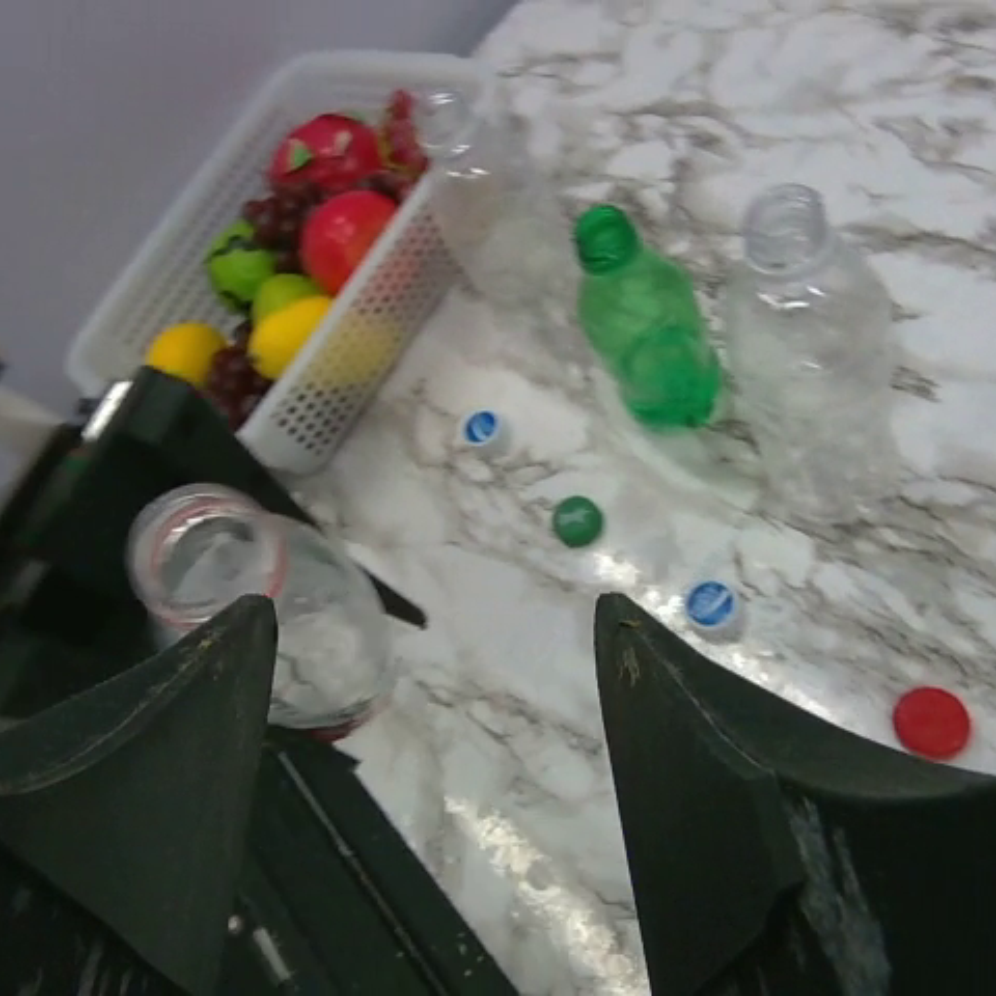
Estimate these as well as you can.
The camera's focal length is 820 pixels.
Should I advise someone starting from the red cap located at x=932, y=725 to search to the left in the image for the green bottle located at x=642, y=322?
Yes.
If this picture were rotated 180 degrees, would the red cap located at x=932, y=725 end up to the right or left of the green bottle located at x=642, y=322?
Left.
